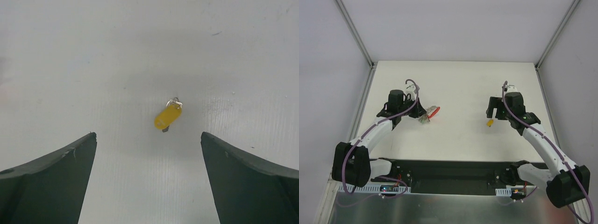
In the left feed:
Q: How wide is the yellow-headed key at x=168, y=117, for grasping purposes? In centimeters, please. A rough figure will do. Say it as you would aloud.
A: Two centimetres
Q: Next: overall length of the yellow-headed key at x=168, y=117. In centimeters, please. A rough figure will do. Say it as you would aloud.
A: Five centimetres
